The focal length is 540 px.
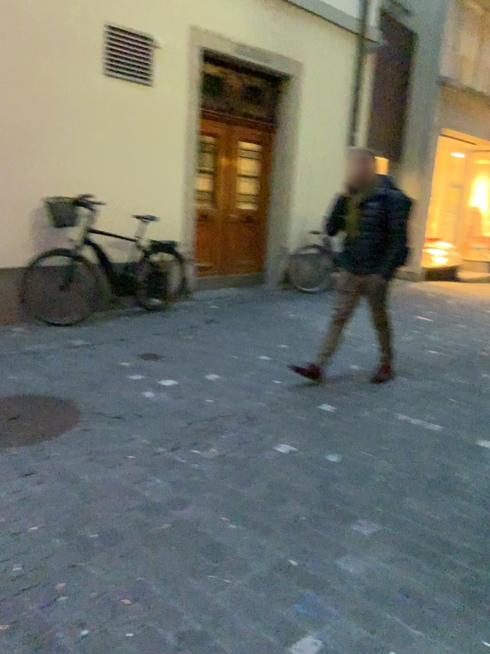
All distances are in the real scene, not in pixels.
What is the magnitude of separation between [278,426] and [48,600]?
1.65 meters

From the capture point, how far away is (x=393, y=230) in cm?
384

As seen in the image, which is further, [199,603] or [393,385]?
[393,385]

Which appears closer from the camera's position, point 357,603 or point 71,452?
point 357,603

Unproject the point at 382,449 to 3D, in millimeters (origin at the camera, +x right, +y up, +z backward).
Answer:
(736, -688, -2881)

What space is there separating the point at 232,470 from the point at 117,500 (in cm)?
57

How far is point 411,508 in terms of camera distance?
7.58 ft

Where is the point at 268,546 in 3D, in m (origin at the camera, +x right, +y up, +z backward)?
(0.09, -0.84, -2.02)

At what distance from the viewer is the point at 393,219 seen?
3.80 metres

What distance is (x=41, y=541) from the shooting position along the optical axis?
204 cm

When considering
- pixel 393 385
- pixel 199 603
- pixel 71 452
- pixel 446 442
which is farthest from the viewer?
pixel 393 385

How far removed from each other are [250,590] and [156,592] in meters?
0.31

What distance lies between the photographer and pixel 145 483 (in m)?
2.47

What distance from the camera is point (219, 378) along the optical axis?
155 inches

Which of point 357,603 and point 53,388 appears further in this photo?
point 53,388

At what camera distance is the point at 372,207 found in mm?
3709

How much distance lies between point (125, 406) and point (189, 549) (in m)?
1.49

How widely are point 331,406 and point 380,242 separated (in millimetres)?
1205

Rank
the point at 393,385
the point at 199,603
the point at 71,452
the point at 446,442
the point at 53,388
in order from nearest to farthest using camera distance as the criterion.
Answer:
the point at 199,603
the point at 71,452
the point at 446,442
the point at 53,388
the point at 393,385

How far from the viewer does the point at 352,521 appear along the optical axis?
2.20 meters

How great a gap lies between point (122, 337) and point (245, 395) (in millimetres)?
1620

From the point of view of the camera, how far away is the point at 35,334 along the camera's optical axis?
4.70 m

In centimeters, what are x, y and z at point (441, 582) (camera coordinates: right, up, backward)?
(67, -90, -185)
